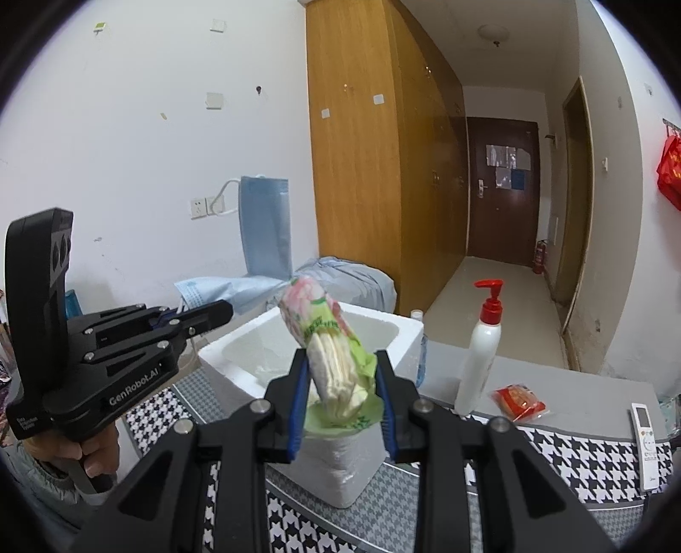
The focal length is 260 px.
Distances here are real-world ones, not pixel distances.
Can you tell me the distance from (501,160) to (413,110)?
2.314 meters

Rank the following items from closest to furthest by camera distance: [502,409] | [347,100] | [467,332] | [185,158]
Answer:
[502,409] < [185,158] < [347,100] < [467,332]

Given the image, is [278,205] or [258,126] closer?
[278,205]

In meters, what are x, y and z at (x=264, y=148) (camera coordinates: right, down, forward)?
(-0.403, -0.750, 1.198)

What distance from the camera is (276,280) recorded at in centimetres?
21.4

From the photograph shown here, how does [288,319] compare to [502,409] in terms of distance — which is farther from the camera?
[502,409]

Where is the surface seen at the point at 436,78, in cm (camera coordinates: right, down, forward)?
(82.3, -182.3, 158.4)

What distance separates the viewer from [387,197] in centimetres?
133.0

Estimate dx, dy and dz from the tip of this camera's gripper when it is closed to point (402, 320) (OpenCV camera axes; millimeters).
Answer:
(66, -3, 150)

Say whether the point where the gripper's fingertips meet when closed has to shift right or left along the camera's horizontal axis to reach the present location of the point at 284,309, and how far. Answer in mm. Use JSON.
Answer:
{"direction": "left", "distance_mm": 29}

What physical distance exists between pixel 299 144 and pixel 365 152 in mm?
408

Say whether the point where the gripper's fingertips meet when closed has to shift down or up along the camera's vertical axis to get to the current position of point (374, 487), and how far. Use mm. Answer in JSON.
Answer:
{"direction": "down", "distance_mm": 192}

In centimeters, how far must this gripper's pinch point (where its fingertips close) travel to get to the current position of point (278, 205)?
12.5

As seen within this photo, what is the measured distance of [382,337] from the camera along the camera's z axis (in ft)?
0.949

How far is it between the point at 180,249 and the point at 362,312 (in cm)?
100.6

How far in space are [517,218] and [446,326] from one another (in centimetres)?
223.1

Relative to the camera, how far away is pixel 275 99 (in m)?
1.145

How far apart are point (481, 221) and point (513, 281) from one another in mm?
1066

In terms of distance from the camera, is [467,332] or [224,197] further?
[467,332]

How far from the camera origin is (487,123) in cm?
258.5

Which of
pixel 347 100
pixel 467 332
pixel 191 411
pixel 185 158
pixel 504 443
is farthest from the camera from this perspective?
pixel 467 332

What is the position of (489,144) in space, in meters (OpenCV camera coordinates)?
(2.000, -1.950, 2.694)

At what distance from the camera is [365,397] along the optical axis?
0.305 feet

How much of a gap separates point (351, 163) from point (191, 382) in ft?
4.431

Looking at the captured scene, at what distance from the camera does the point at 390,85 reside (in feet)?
3.428

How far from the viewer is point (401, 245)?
1395mm

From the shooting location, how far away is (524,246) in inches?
114.80
